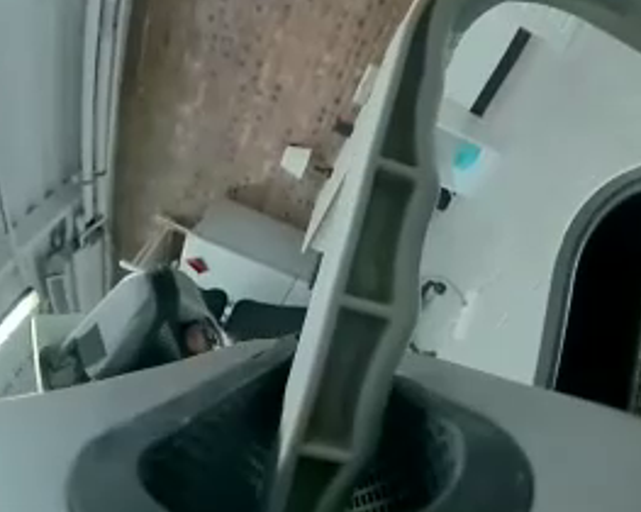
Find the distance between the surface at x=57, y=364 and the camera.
About 21.8 centimetres.
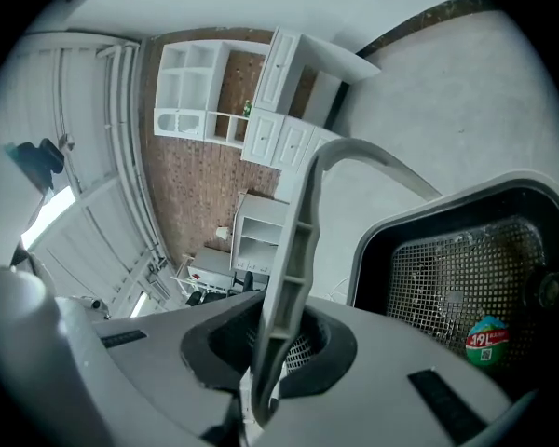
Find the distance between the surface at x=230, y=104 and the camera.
About 119.2 centimetres.
